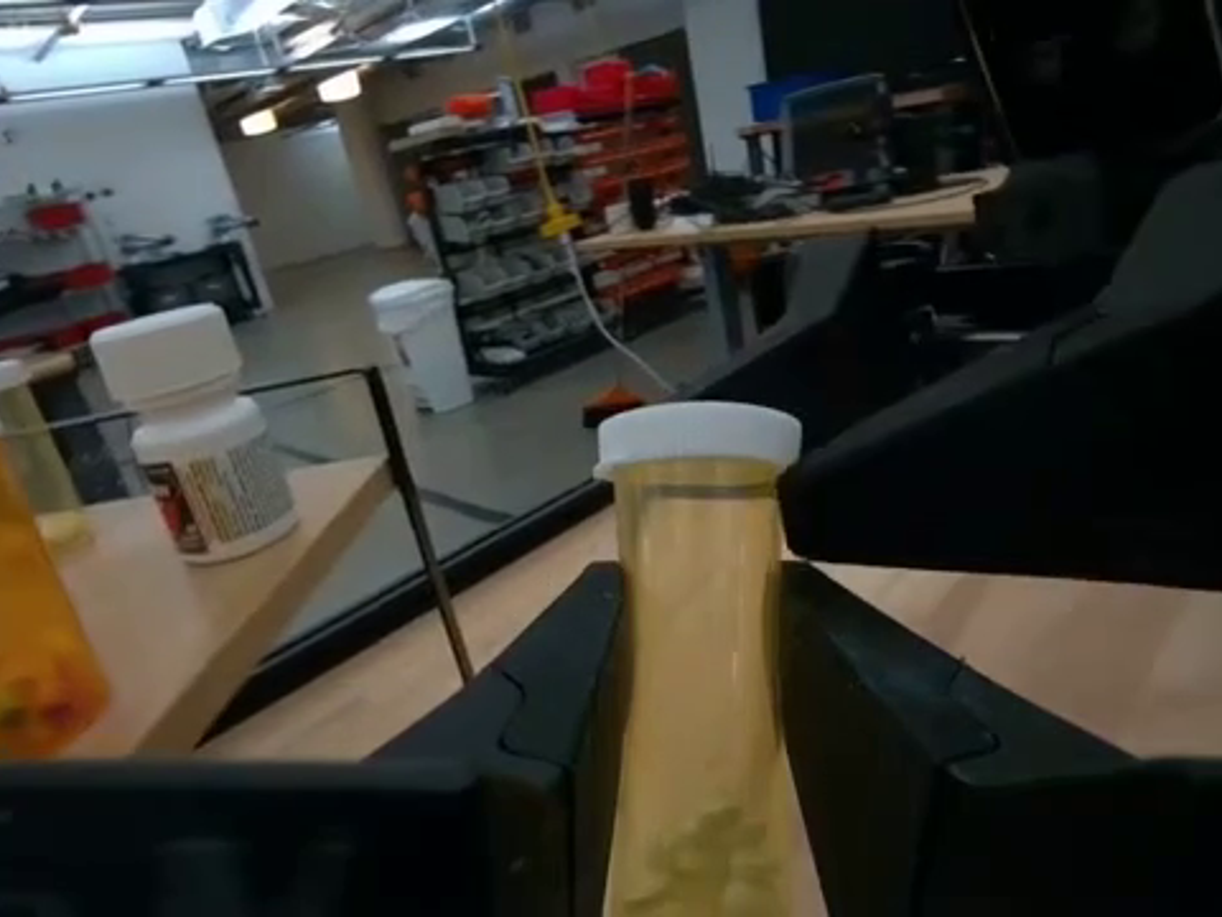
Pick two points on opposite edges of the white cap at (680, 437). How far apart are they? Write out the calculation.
Real span: about 2.5 cm
Endpoints: (600, 442), (801, 431)
Span in pixels = sqrt((801 - 600)^2 + (442 - 431)^2) = 201 px
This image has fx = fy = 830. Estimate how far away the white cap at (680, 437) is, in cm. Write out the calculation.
Distance = focal length * real span / span in pixels = 830 * 2.5 / 201 = 10.3 cm
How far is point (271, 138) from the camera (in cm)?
487.7
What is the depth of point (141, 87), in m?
4.776
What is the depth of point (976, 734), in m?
0.063
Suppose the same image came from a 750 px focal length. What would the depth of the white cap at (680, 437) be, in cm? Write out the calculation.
Distance = focal length * real span / span in pixels = 750 * 2.5 / 201 = 9.3 cm
